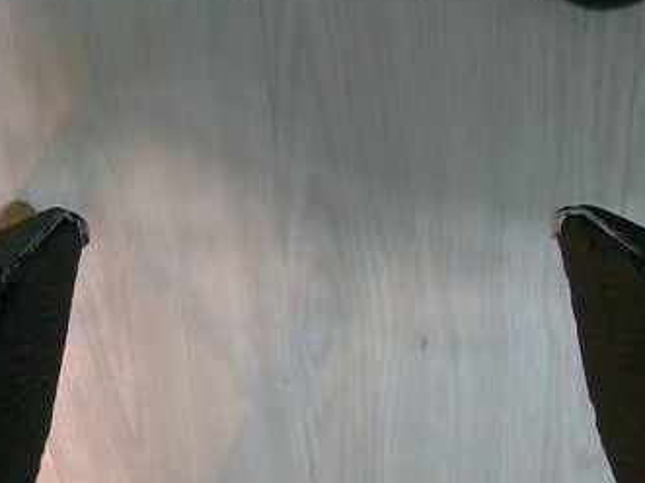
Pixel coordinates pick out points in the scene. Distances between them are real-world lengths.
the spot at pixel (603, 271) to the spot at pixel (75, 238) dist = 66 mm
Euclidean distance the spot at pixel (30, 450) to the spot at pixel (616, 234) = 71 mm
the spot at pixel (75, 238) depth value = 102 mm
the spot at pixel (30, 275) z distance from camera = 85 mm
the spot at pixel (638, 450) distance from viewpoint = 92 mm
closest to lens, the spot at pixel (30, 450) or the spot at pixel (587, 304) = the spot at pixel (30, 450)
the spot at pixel (603, 271) camera depth = 100 mm
spatial distance the spot at pixel (587, 304) to the spot at pixel (30, 275) = 69 mm
